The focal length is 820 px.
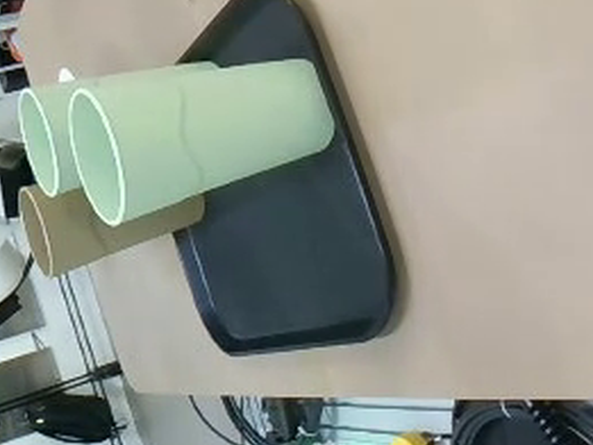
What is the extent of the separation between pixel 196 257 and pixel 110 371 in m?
3.485

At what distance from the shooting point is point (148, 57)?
78.7cm

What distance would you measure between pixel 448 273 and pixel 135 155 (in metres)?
0.197

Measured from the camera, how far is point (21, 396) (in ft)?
12.622

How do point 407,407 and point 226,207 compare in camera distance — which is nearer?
point 226,207

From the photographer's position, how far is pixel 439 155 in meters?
0.473

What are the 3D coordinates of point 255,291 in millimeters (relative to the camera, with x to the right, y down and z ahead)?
(-35, 61, 725)

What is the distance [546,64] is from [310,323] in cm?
32.8

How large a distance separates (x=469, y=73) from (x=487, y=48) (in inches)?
0.82

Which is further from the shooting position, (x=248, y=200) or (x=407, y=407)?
(x=407, y=407)

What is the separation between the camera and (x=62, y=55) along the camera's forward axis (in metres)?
1.026

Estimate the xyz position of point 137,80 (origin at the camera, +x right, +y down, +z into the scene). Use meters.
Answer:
(-0.094, -0.087, 0.490)

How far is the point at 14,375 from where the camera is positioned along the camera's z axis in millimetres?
3899

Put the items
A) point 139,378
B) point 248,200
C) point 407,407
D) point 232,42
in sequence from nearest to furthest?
point 232,42, point 248,200, point 407,407, point 139,378

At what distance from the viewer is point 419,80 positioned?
1.549 feet

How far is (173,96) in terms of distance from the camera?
1.597 ft

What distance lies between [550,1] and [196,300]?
1.720 ft

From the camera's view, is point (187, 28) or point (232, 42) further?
point (187, 28)

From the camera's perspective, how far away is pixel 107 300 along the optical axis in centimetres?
114.2

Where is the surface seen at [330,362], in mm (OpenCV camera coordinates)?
(28, 108, 642)

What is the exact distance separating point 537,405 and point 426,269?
19.3 cm

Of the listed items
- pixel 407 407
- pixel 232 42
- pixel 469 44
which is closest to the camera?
pixel 469 44

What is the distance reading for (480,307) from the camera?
1.554 feet
